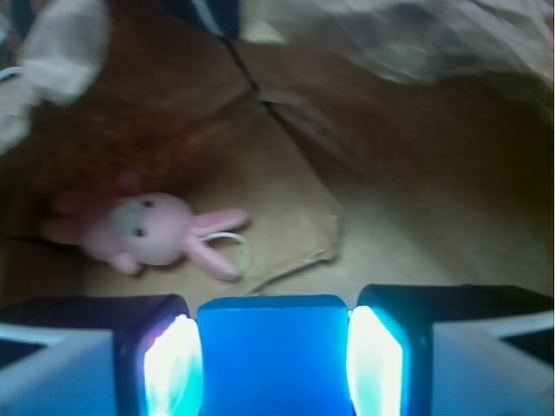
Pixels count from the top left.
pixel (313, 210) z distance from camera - 14 cm
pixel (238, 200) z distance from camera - 16 cm
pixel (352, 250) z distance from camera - 14 cm
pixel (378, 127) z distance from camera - 12 cm
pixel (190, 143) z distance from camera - 18 cm
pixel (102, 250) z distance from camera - 15 cm
